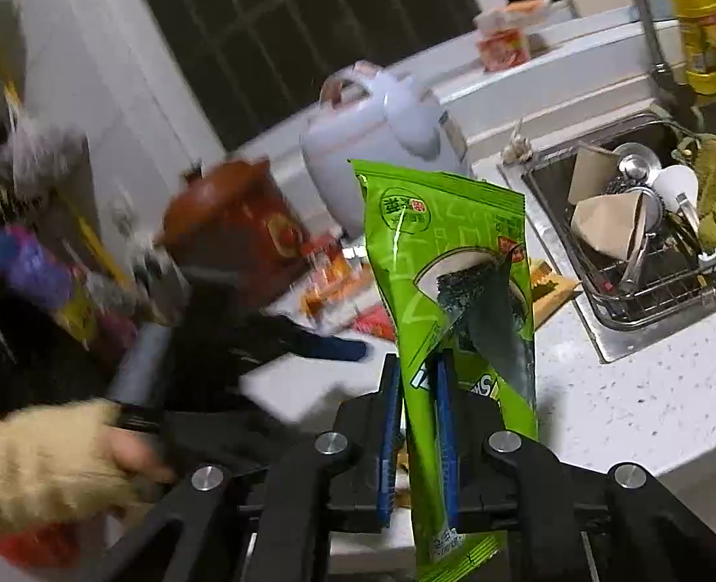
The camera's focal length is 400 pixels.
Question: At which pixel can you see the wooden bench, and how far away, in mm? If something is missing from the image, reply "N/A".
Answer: N/A

Question: The point at [348, 306] or the point at [221, 538]: which one is nearer the camera?
Answer: The point at [221, 538].

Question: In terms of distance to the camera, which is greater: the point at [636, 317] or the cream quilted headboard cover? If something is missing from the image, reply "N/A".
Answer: N/A

Question: How much is the distance from the point at [452, 292] to the green seaweed snack packet at [450, 272]? If something is missing from the image, reply "N/A".
Answer: Approx. 6 mm.

